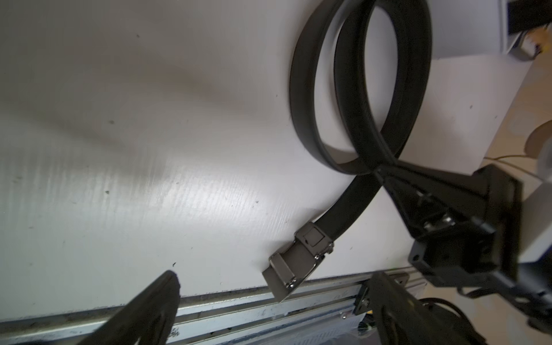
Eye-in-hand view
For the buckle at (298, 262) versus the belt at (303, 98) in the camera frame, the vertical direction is down.
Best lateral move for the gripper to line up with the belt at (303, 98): right.
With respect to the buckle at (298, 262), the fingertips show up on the left side of the frame.
